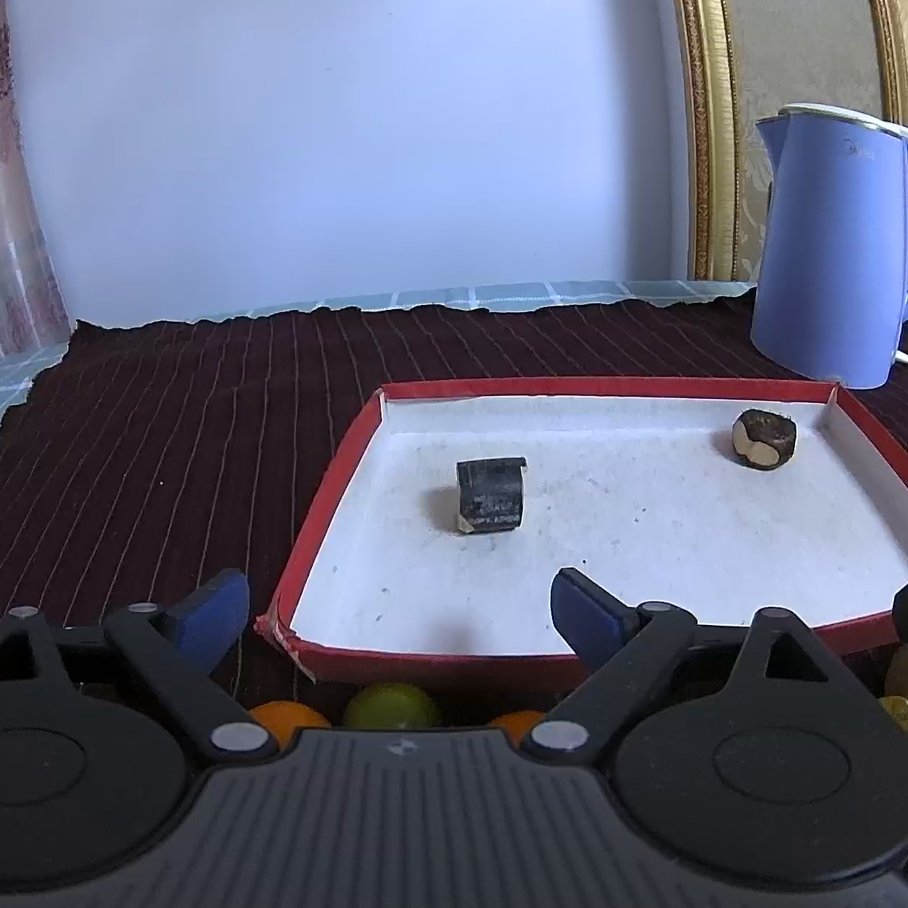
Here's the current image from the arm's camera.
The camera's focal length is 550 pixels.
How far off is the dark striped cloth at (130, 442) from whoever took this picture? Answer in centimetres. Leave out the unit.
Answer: 38.5
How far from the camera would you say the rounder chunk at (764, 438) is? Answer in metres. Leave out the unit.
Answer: 0.259
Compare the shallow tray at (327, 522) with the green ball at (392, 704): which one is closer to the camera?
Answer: green ball
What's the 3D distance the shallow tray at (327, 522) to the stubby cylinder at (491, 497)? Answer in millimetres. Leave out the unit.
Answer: 75
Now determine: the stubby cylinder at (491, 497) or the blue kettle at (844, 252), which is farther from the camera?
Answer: blue kettle
